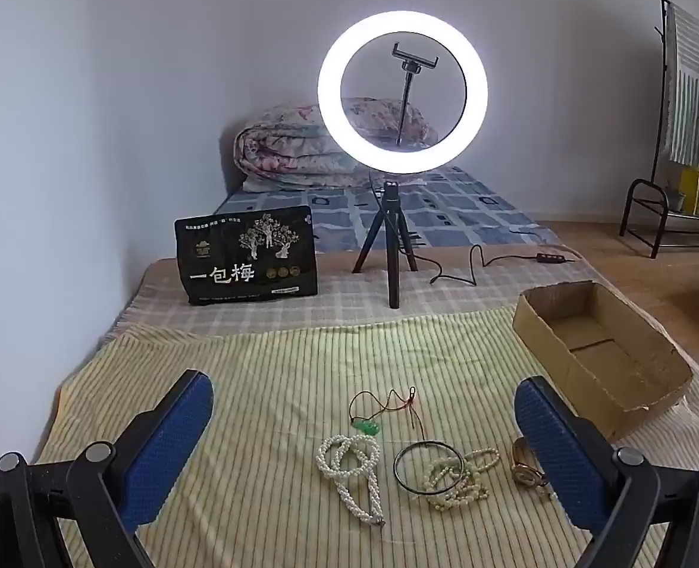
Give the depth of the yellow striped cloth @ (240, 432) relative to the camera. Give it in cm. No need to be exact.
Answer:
37 centimeters from the camera.
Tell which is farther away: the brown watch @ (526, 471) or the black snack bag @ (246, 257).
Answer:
The more distant is the black snack bag.
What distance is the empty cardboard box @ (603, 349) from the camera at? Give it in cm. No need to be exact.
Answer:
That's 45 centimeters.
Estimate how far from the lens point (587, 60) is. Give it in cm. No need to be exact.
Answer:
About 142 centimeters.
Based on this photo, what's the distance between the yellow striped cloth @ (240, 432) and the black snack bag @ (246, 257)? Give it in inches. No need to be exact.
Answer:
Estimated: 12 inches.
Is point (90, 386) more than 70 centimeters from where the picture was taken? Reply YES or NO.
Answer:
NO
